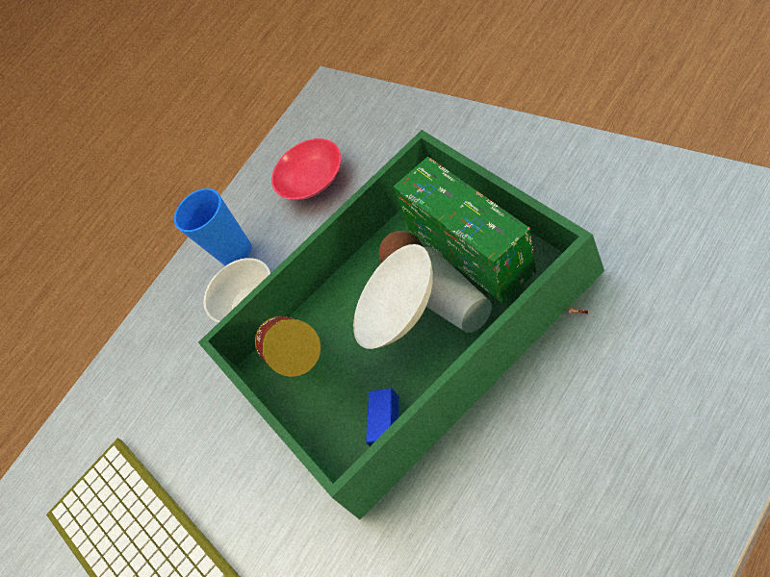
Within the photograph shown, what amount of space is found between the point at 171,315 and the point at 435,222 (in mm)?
457

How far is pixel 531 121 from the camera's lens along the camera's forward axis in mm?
1173

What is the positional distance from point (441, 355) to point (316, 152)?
1.382 feet

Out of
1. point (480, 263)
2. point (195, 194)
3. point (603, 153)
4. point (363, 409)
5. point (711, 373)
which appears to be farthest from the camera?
point (195, 194)

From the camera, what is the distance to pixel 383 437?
91.3 cm

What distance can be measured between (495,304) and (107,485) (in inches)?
21.32

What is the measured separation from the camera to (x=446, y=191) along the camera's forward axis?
989 millimetres

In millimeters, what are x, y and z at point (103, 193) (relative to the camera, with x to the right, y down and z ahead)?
(-844, -284, 2589)

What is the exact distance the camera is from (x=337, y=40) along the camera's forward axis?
2554 millimetres

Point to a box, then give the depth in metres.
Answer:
(467, 229), 0.955 metres

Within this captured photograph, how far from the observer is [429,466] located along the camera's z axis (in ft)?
3.144

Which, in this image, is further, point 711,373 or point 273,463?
point 273,463

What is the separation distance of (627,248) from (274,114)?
1650 millimetres

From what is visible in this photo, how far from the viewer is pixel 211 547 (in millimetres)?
994

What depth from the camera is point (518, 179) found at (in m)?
1.129

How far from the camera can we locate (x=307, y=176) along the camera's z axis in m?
1.278

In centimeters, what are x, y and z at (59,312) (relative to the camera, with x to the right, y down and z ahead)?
(-89.7, 6.5, 237.9)

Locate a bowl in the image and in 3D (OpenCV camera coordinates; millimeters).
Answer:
[306,169], at (-117, -177, 1287)

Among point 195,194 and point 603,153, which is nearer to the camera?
point 603,153
